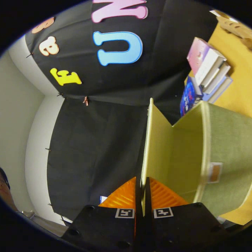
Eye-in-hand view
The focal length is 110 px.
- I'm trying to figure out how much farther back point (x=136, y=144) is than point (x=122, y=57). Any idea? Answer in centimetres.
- 37.7 centimeters.
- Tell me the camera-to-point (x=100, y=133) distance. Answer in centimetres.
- 114.7 centimeters.
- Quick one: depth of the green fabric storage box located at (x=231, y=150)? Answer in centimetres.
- 12.6 centimeters.
